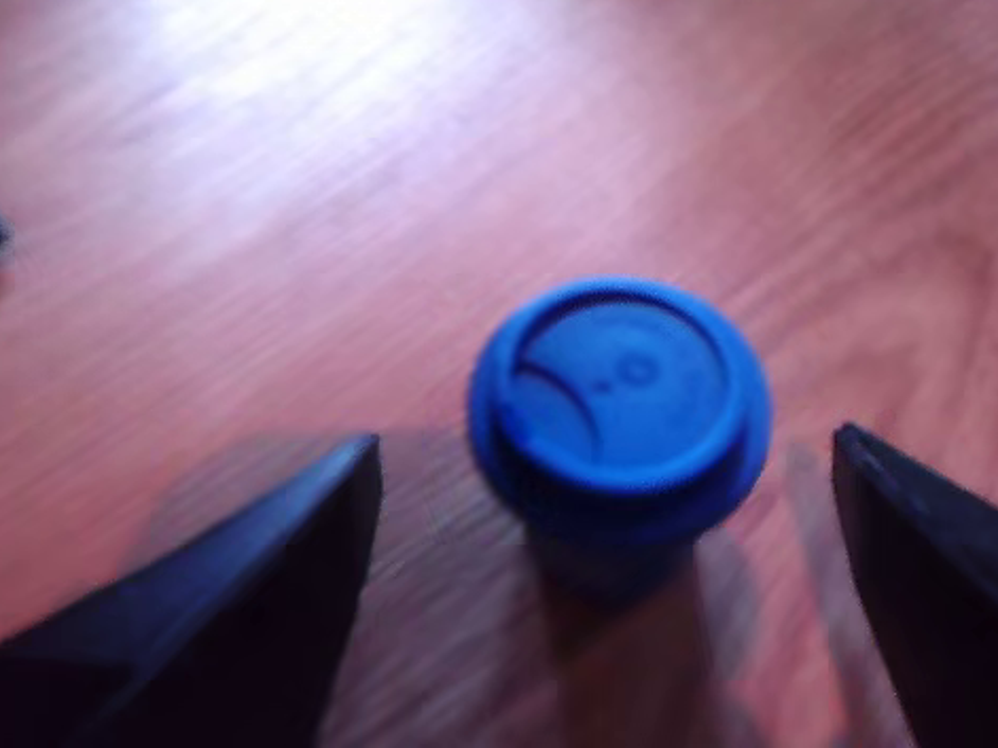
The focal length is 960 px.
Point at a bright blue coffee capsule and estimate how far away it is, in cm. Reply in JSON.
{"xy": [621, 412], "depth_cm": 10.9}
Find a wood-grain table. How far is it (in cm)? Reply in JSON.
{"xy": [770, 49], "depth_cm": 21.5}
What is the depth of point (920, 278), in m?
0.174
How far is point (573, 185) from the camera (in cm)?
18.8
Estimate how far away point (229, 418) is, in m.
0.155
